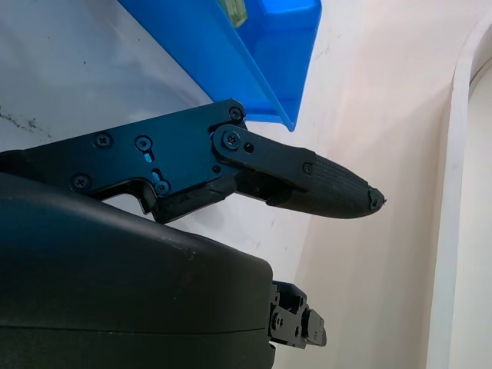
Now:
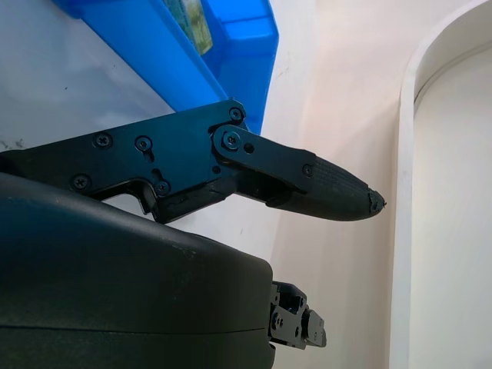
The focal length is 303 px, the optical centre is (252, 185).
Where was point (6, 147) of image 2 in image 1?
[17, 127]
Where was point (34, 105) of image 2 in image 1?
[49, 83]
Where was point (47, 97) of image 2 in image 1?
[62, 74]
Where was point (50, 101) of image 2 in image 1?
[66, 78]
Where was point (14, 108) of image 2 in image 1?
[27, 86]
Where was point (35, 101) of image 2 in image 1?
[50, 79]
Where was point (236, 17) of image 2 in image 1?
out of view
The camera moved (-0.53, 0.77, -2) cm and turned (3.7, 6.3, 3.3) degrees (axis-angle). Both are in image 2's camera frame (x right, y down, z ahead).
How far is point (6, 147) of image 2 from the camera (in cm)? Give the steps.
In image 1: (17, 127)
Lens distortion: small
Corrected for the turn = (17, 127) rotated by (-3.7, -6.3, -3.3) degrees = (-42, 158)
Parallax in x = -42 - 6 = -48 px
Pixels from centre = -42 - 252 = -294 px
Depth = (focal length · move right - pixels from centre · move ahead) / parallax = (303 · (-0.53) - (-294) · (-2)) / (-48) = (-160.59 - 588) / (-48) = -748.59 / (-48) = 15.6 cm
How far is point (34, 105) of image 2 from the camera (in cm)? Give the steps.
In image 1: (49, 83)
Lens distortion: small
Corrected for the turn = (49, 83) rotated by (-3.7, -6.3, -3.3) degrees = (-4, 110)
Parallax in x = -4 - 34 = -38 px
Pixels from centre = -4 - 252 = -256 px
Depth = (focal length · move right - pixels from centre · move ahead) / parallax = (303 · (-0.53) - (-256) · (-2)) / (-38) = (-160.59 - 512) / (-38) = -672.59 / (-38) = 17.7 cm
